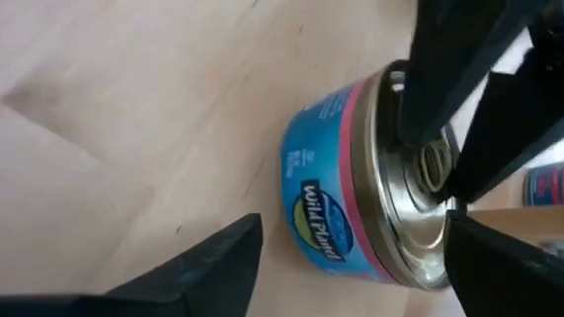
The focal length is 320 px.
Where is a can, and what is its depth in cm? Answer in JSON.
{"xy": [365, 215], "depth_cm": 11.0}
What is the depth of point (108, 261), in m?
0.10
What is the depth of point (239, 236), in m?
0.09
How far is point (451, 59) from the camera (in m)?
0.11
